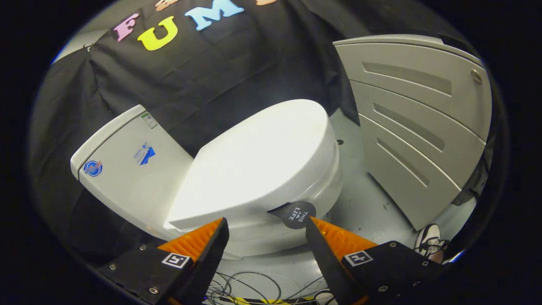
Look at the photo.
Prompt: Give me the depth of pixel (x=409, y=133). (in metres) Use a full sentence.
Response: Seen from the camera, pixel (x=409, y=133) lies at a depth of 0.207 m.

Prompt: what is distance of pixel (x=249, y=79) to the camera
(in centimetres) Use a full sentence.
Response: Pixel (x=249, y=79) has a depth from the camera of 90.6 cm.

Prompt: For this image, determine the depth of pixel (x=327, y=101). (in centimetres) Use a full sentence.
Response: From the lens, pixel (x=327, y=101) is about 109.4 cm away.

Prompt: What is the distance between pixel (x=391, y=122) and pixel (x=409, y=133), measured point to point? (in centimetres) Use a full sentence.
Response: The Euclidean distance from pixel (x=391, y=122) to pixel (x=409, y=133) measures 5.6 cm.

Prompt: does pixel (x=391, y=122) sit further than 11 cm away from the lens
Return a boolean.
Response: true

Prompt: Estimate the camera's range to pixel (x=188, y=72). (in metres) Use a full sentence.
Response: The distance from the camera to pixel (x=188, y=72) is 0.812 m.

